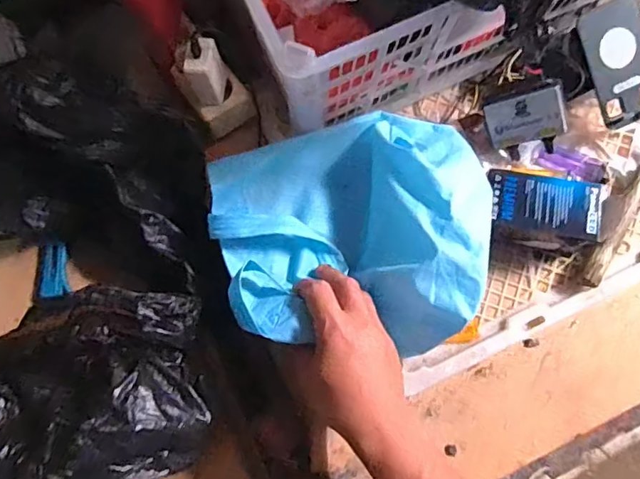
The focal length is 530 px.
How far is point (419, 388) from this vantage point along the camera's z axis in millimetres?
516

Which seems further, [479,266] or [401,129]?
[401,129]

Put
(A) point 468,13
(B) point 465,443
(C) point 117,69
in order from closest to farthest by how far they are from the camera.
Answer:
1. (A) point 468,13
2. (B) point 465,443
3. (C) point 117,69

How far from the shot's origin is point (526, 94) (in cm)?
51.5

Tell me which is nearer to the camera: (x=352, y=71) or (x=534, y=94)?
(x=352, y=71)

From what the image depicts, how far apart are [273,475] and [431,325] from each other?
0.233 meters

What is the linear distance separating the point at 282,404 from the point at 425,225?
0.257 m

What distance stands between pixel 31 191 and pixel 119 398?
0.249 m

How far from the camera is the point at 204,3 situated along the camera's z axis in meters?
0.621

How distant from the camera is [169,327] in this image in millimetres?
483

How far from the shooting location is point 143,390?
44.3 centimetres

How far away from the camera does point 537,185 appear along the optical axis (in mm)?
500

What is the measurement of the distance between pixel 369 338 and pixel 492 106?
277 millimetres

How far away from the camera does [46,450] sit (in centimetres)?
44.1

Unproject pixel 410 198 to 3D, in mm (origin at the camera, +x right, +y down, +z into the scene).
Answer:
(82, -37, 477)

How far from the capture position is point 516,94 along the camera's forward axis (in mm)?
519

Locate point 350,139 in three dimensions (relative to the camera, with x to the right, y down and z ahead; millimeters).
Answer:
(31, -101, 534)

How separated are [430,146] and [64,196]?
366mm

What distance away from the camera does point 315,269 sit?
0.508 meters

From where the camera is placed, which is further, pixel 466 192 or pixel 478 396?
pixel 478 396

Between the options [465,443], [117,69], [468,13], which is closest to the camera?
[468,13]

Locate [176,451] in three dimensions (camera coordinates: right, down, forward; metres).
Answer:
(-0.124, 0.184, 0.469)

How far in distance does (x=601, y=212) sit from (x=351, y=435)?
32.1 centimetres
